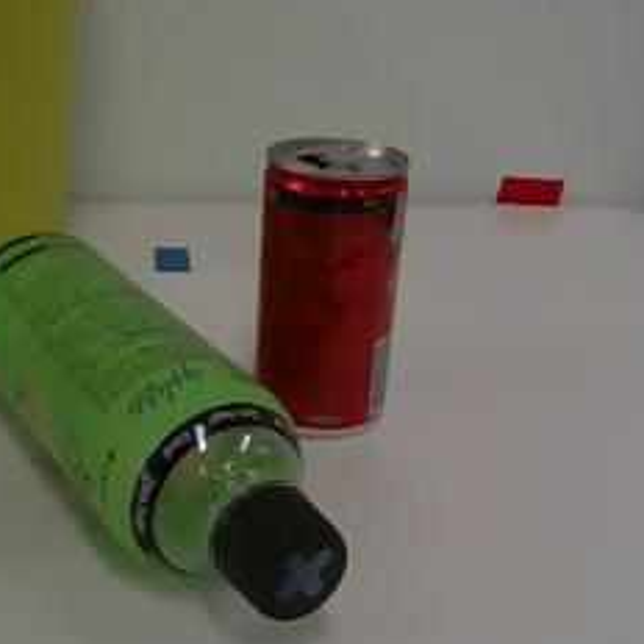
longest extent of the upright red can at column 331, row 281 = 11.2 cm
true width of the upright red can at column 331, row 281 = 5.0 cm
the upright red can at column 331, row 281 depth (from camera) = 38.7 cm
